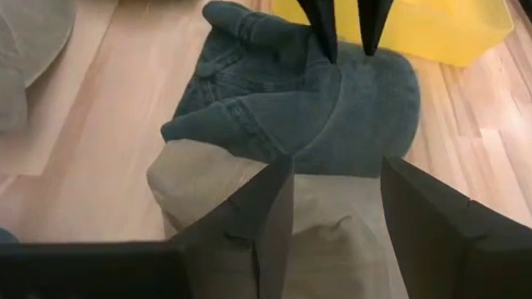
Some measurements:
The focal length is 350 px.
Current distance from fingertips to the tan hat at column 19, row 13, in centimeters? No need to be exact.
Approximately 30 cm
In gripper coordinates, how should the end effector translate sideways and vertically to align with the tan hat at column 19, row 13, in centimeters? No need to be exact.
Left 23 cm / up 3 cm
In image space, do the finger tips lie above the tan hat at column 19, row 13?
No
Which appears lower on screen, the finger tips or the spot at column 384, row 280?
The spot at column 384, row 280
